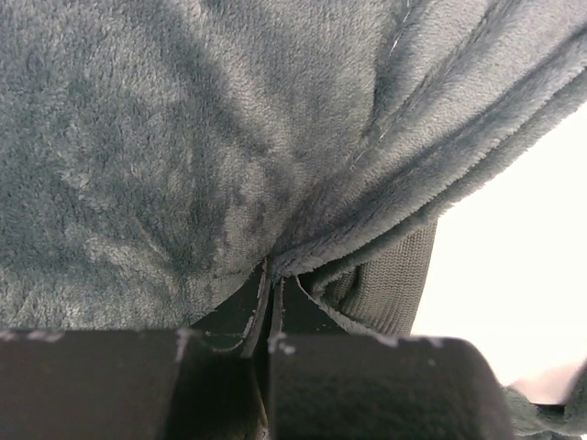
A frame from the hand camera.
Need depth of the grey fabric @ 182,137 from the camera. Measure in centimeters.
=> 10.9 cm
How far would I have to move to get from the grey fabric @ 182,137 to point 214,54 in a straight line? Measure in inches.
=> 1.0 in
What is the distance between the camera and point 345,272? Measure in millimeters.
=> 138 mm
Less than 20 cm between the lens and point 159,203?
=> yep
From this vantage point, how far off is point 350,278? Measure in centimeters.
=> 14.3 cm
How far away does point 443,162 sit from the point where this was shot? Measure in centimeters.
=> 12.1 cm
